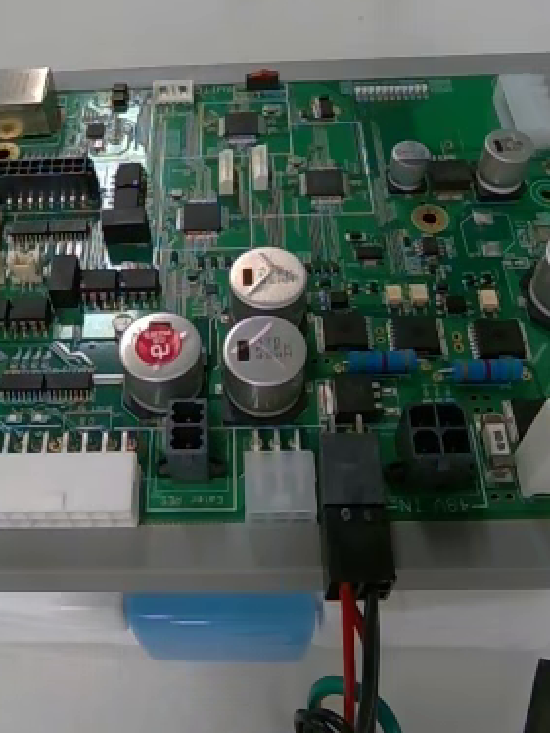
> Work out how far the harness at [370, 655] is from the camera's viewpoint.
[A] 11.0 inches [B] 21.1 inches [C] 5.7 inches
C
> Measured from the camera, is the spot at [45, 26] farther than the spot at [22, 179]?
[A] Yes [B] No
A
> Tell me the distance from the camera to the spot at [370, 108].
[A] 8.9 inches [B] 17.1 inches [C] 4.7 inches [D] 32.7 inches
A
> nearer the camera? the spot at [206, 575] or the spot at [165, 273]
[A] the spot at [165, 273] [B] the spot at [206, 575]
B
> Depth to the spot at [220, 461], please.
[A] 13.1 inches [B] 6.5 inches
B
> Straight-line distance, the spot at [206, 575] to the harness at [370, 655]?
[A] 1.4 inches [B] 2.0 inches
A
